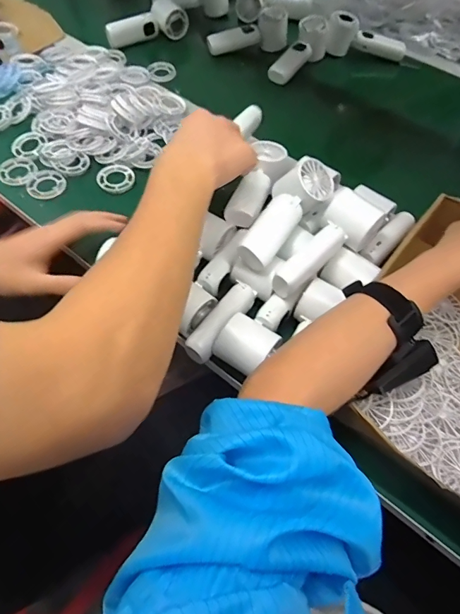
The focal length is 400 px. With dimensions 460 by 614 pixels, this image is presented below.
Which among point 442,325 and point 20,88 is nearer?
point 442,325

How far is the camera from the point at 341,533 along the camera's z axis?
21.2cm

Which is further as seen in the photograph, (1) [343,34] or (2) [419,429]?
(1) [343,34]

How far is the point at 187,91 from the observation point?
0.85 m

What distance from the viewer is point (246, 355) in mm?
421

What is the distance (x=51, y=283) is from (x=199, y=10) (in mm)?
784

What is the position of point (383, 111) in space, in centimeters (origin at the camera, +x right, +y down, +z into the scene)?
(29.6, -37.7, 77.9)

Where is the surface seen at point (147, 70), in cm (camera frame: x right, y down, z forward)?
(-14.9, -42.4, 72.5)

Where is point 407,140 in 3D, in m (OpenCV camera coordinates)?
(0.343, -0.321, 0.781)

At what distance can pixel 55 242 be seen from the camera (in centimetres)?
43.8

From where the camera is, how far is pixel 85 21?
4.504 feet

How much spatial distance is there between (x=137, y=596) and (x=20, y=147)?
626 millimetres

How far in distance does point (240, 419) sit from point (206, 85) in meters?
0.80

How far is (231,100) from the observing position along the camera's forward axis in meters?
0.90

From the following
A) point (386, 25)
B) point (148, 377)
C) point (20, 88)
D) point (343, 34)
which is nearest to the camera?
point (148, 377)

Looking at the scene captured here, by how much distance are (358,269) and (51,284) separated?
1.129ft

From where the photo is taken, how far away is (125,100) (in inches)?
24.29

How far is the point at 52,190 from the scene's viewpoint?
1.879ft

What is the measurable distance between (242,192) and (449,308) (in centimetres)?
28.7

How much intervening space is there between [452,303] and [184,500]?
402 mm

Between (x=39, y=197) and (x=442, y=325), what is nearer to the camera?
(x=442, y=325)

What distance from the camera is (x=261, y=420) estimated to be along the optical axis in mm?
268

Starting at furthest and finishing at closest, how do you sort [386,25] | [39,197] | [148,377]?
[386,25]
[39,197]
[148,377]
